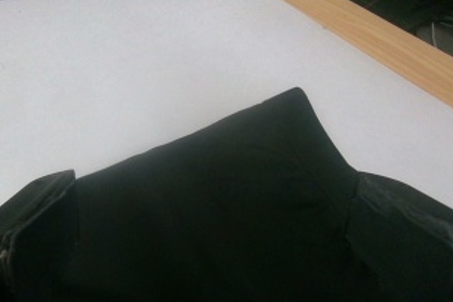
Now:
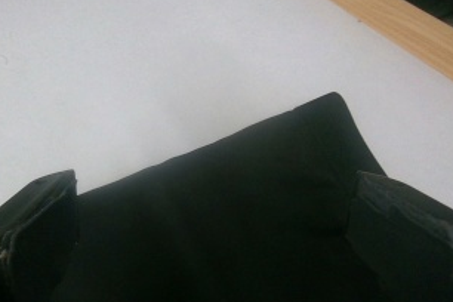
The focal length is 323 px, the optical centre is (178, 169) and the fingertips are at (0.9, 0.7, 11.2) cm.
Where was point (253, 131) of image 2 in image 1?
[228, 122]
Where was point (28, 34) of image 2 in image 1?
[22, 43]
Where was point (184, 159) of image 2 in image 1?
[166, 148]
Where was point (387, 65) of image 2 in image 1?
[347, 65]
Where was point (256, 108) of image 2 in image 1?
[230, 102]
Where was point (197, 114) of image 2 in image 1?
[178, 109]
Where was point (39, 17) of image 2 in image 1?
[32, 27]
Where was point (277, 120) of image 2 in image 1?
[248, 112]
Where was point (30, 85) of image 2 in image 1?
[25, 87]
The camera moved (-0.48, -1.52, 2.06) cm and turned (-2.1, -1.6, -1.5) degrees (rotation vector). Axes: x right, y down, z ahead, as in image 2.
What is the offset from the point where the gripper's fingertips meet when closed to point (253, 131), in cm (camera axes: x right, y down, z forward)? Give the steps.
Same point in image 1: (228, 122)
Lens distortion: small
With the camera's turn undone = (228, 122) rotated by (2.1, 1.6, 1.5) degrees = (239, 111)
Shift in y = 111 - 131 = -20 px
Pixels from centre = 111 - 169 = -58 px
Depth = (focal length · move down - pixels from centre · move ahead) / shift = (323 · (-1.52) - (-58) · 2.06) / (-20) = (-490.96 - (-119.48)) / (-20) = -371.48 / (-20) = 18.6 cm
Right of the camera = (x - centre x) · depth / focal length = (253 - 178) · 18.6 / 323 = 4.3 cm
Down from the camera = (y - centre y) · depth / focal length = (131 - 169) · 18.6 / 323 = -2.2 cm
From the fingertips = (right, down, depth) - fingertips = (4.3, -2.2, 18.6) - (0.9, 0.7, 11.2) = (3.4, -2.9, 7.4) cm
Would closing now pinch that exact spot? no
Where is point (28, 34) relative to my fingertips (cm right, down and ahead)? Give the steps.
Same point in image 1: (22, 43)
Lens distortion: small
With the camera's turn undone = (22, 43) rotated by (2.1, 1.6, 1.5) degrees = (34, 27)
Shift in y = 27 - 34 = -7 px, too small to triangulate
Depth ≈ 24.5 cm
Right of the camera = (x - centre x) · depth / focal length = (28 - 178) · 24.5 / 323 = -11.4 cm
Down from the camera = (y - centre y) · depth / focal length = (34 - 169) · 24.5 / 323 = -10.2 cm
From the fingertips = (right, down, depth) - fingertips = (-11.4, -10.2, 24.5) - (0.9, 0.7, 11.2) = (-12.3, -10.9, 13.3) cm
Would closing now pinch that exact spot? no
